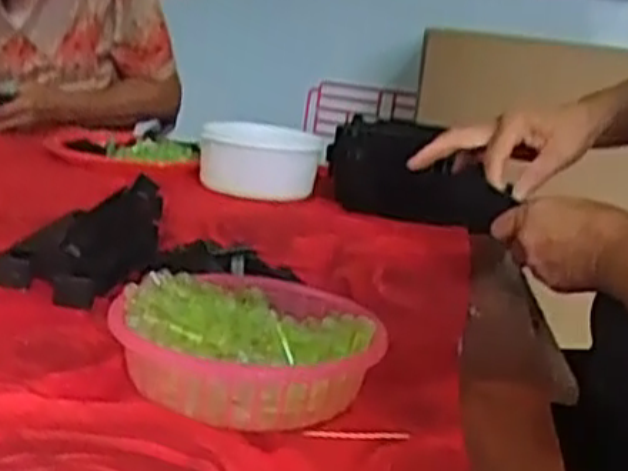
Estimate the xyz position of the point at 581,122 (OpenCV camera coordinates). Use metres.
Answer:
(0.247, -0.105, 0.894)

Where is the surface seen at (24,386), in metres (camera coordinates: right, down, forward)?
(-0.171, 0.089, 0.558)

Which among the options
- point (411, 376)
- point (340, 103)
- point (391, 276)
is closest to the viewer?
point (411, 376)

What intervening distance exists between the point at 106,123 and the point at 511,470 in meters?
0.989

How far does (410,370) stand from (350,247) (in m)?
0.313

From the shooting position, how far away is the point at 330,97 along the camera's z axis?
223.5 cm

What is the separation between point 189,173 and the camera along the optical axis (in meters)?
1.144

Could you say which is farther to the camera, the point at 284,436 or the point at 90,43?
the point at 90,43

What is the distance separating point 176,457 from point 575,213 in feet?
1.322

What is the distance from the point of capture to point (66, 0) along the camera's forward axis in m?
1.326

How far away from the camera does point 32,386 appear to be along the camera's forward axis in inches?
22.15

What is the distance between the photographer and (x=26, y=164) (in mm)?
1080

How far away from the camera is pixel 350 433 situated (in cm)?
56.0

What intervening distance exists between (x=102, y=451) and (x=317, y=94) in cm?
181.7

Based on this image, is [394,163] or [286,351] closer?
[286,351]

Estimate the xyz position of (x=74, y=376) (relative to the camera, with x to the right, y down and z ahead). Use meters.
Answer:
(-0.146, 0.086, 0.579)

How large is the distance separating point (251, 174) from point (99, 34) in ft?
1.094

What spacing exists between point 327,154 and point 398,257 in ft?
0.827

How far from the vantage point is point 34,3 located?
4.340 ft

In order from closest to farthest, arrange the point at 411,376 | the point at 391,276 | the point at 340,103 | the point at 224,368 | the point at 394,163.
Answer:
the point at 224,368
the point at 411,376
the point at 391,276
the point at 394,163
the point at 340,103

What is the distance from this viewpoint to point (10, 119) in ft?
4.301

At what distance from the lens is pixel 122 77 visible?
4.601ft

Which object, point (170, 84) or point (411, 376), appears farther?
point (170, 84)
